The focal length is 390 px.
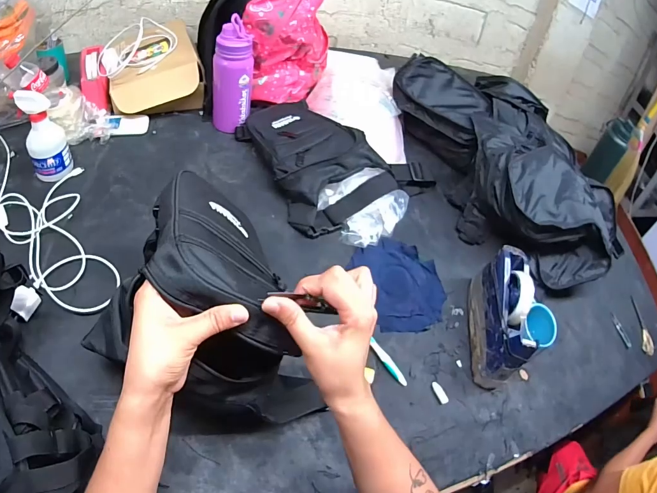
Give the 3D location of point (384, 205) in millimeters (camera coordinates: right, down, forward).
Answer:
(107, -74, 730)

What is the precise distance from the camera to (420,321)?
0.628 m

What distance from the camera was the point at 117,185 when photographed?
0.633 meters

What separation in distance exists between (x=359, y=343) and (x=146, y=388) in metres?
0.170

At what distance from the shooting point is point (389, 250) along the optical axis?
69.1 centimetres

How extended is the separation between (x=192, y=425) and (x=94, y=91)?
69.7 centimetres

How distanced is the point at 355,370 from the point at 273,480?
23.6cm

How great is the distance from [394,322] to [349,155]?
0.303 meters

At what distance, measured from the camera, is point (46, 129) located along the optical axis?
53.8 centimetres

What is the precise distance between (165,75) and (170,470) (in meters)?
0.751

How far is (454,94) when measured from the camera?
0.846m

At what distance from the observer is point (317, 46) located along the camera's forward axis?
800mm

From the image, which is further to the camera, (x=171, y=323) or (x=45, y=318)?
(x=45, y=318)

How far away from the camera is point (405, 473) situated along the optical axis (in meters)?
0.338

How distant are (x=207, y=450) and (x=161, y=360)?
0.779ft

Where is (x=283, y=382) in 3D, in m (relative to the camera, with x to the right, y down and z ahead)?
(-0.056, 0.185, 0.514)

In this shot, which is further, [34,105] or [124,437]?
[34,105]

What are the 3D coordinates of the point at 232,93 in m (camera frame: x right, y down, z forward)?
(-0.175, -0.305, 0.721)

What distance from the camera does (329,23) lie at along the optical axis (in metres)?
1.126

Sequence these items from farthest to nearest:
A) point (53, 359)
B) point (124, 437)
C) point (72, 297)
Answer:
point (72, 297) > point (53, 359) > point (124, 437)

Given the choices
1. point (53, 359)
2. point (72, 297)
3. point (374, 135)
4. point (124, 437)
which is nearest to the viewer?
point (124, 437)

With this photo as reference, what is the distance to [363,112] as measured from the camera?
83.4 centimetres

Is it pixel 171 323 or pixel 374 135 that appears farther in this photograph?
pixel 374 135
